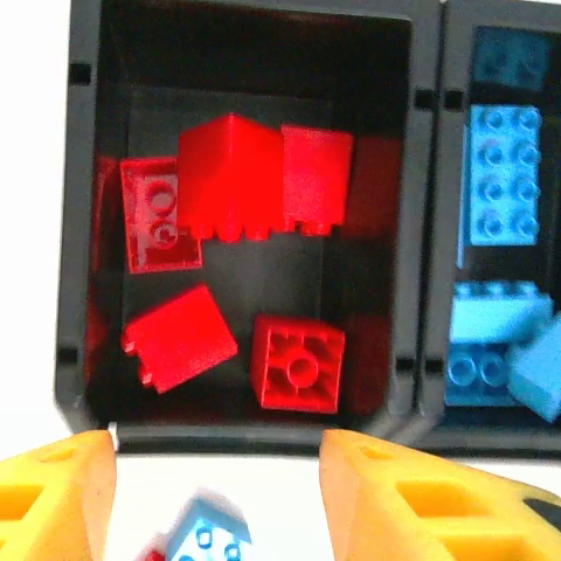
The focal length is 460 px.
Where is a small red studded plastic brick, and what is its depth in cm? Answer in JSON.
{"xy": [158, 246], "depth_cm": 20.3}
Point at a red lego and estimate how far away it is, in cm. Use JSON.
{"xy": [179, 339], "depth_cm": 19.6}
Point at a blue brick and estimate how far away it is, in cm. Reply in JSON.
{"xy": [551, 371], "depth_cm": 18.5}
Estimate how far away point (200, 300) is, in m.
0.195
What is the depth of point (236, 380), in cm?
23.0
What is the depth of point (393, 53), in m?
0.161
